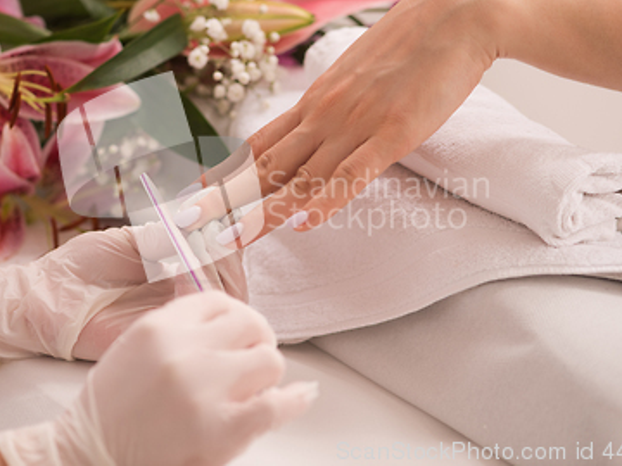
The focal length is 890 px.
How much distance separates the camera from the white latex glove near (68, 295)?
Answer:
Approximately 561 mm
